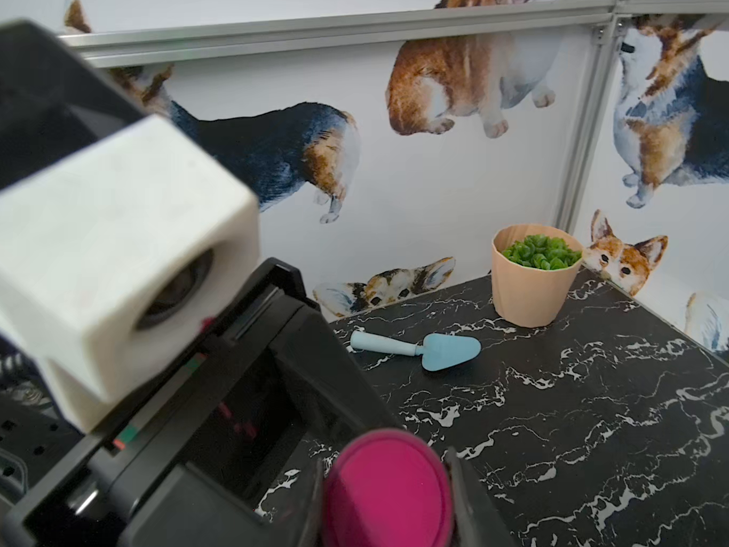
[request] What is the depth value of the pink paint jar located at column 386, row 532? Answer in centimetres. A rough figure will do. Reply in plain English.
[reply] In camera coordinates, the pink paint jar located at column 386, row 532 has a depth of 7 centimeters.
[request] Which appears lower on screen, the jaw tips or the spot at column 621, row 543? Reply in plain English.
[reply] The spot at column 621, row 543 is lower in the picture.
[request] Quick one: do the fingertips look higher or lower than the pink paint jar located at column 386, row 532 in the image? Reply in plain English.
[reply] The fingertips are higher in the image.
